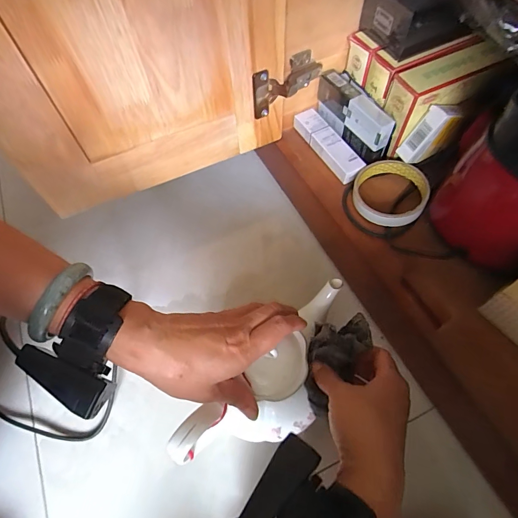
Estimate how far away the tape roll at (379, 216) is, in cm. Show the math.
Edges: (351, 193), (430, 193)
Actual span ≈ 9.3 cm
Span in pixels = 430 - 351 = 79 px
Focal length ≈ 360 px
Depth = focal length · actual span / span in pixels = 360 · 9.3 / 79 = 42.4 cm
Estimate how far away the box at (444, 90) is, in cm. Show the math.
Edges: (388, 149), (505, 57)
Actual span ≈ 17.5 cm
Span in pixels = √((505 - 388)² + (149 - 57)²) = 149 px
Depth = focal length · actual span / span in pixels = 360 · 17.5 / 149 = 42.3 cm
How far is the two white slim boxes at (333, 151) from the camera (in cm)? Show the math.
Edges: (297, 113), (355, 175)
Actual span ≈ 11.2 cm
Span in pixels = √((355 - 297)² + (175 - 113)²) = 85 px
Depth = focal length · actual span / span in pixels = 360 · 11.2 / 85 = 47.4 cm
